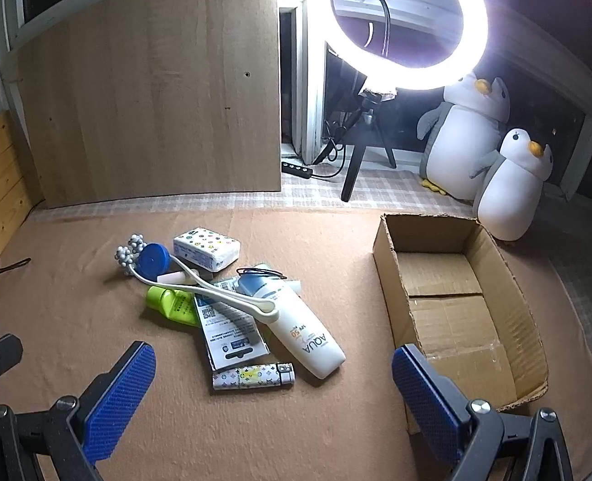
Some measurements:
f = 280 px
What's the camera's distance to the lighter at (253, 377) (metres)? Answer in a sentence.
The camera sees the lighter at (253, 377) at a depth of 0.245 m.
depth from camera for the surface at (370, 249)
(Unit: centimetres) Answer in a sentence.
The depth of the surface at (370, 249) is 39.5 cm.
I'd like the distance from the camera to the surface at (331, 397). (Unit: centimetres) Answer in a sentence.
The surface at (331, 397) lies at roughly 24.6 cm from the camera.
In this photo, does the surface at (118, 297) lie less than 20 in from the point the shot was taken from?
Yes.
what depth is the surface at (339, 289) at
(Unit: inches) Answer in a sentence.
The camera sees the surface at (339, 289) at a depth of 13.5 in.
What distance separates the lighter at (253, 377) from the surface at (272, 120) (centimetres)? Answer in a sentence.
Measured point to point, the lighter at (253, 377) and the surface at (272, 120) are 37.6 cm apart.
